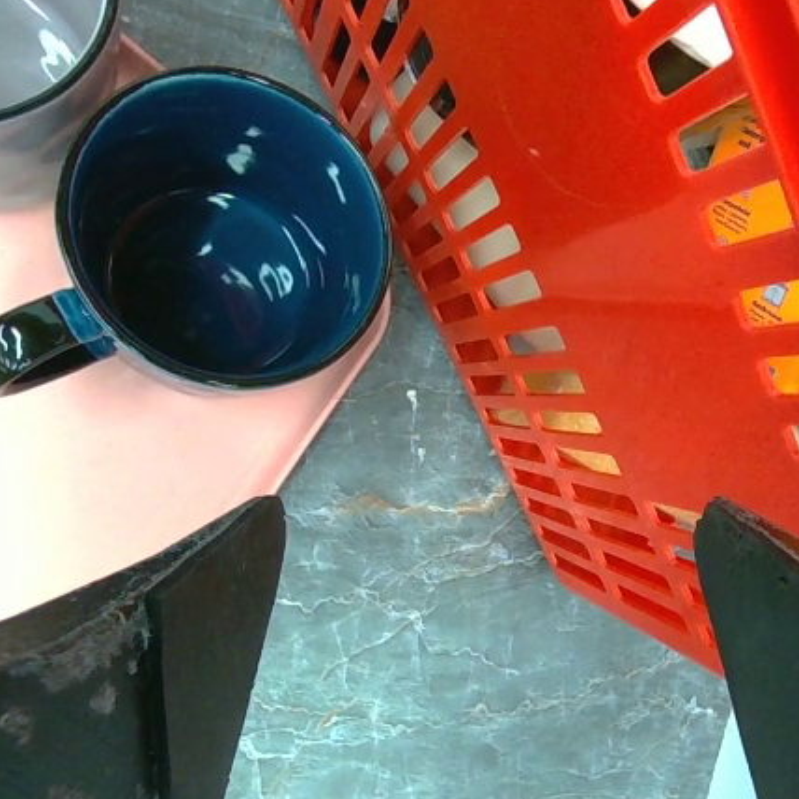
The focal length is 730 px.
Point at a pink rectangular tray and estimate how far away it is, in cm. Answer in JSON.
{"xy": [45, 490], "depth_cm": 25.0}
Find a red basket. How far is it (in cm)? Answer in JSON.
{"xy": [605, 346], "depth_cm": 20.3}
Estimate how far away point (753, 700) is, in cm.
11.9
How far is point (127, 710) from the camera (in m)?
0.09
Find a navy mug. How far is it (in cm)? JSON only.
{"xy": [224, 234], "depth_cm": 27.4}
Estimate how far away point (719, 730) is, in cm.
39.3
